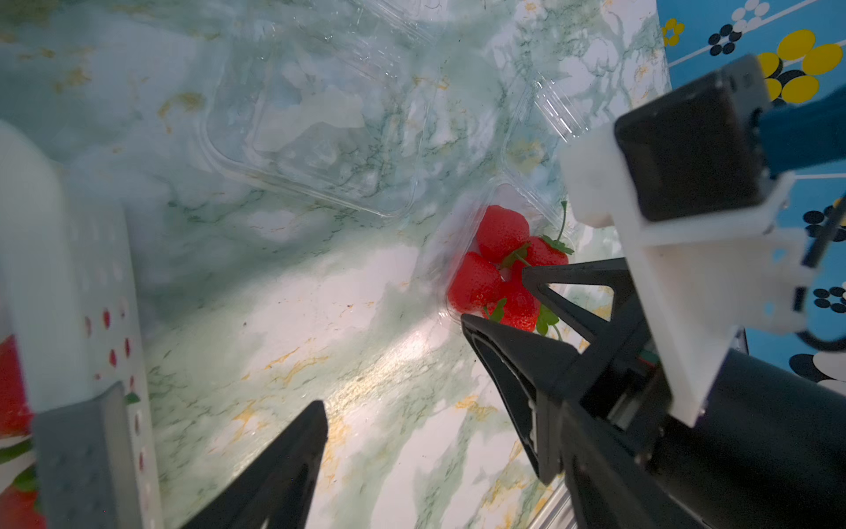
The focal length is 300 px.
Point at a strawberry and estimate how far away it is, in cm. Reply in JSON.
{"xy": [503, 228], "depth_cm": 21.2}
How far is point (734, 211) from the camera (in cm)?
7.0
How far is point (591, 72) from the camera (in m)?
0.30
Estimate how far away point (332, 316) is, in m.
0.18
